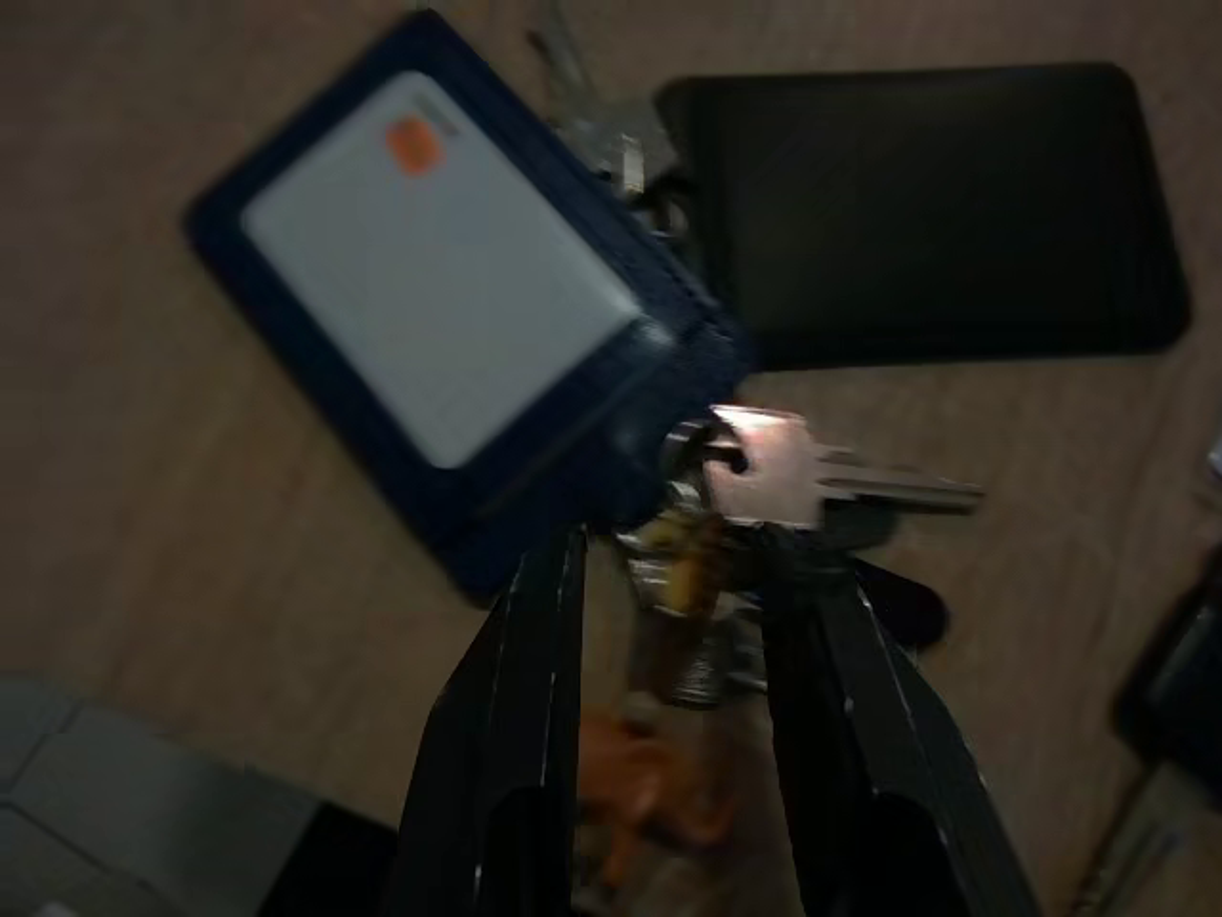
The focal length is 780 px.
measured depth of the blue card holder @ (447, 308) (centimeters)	15.1
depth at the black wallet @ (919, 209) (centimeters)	16.2
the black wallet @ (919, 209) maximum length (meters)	0.102
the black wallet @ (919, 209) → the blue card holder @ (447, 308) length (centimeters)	10.0
